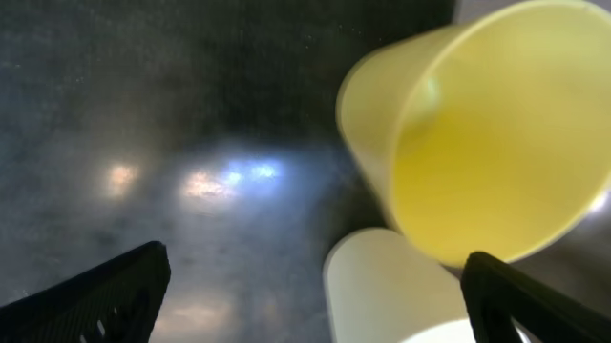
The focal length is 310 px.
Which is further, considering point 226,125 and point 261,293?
point 261,293

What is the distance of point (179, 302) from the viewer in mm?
181

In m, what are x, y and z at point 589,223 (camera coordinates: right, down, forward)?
(0.220, 0.039, 0.232)

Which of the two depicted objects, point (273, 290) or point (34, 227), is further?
point (273, 290)

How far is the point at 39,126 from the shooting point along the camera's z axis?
137mm

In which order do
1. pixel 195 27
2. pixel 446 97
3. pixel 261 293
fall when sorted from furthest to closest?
pixel 261 293 > pixel 446 97 > pixel 195 27

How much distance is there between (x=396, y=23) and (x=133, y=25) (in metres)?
0.125

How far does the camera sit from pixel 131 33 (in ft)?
0.440

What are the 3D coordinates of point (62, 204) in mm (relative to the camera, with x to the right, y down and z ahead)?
(-115, 16, 149)

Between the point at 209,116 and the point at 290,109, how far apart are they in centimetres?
4.1

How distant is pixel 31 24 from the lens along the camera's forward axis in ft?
0.412

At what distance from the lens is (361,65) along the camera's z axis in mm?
159

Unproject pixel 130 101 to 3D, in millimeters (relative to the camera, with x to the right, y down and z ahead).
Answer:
(-78, -33, 142)

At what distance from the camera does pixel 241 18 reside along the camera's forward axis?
14.1cm

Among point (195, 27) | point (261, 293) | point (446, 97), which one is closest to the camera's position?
point (195, 27)

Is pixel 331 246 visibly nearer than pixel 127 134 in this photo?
No

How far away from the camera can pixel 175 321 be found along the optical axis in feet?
0.605

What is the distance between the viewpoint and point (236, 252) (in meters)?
0.179

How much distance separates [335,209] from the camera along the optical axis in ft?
0.601

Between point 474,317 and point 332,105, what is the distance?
11.3 cm

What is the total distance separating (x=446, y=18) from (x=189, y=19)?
129mm

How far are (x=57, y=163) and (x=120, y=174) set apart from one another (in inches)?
1.06

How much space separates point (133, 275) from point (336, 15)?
13.9cm
